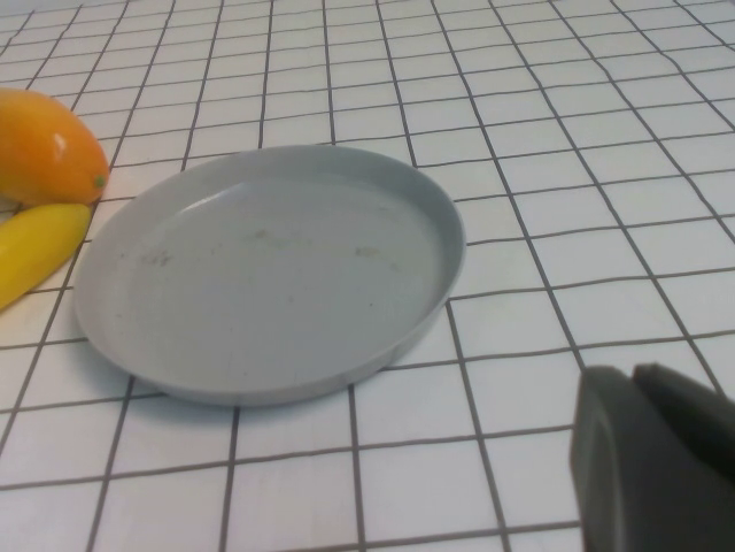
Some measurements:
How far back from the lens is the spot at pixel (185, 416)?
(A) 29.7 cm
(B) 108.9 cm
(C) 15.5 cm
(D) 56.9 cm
A

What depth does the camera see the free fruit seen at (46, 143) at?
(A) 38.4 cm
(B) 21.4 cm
A

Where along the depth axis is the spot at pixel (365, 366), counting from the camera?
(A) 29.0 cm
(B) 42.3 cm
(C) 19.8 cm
A

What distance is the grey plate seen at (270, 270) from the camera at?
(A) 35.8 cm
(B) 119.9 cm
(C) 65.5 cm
A

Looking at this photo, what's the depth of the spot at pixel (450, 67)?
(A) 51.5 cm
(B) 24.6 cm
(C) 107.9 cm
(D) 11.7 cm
A

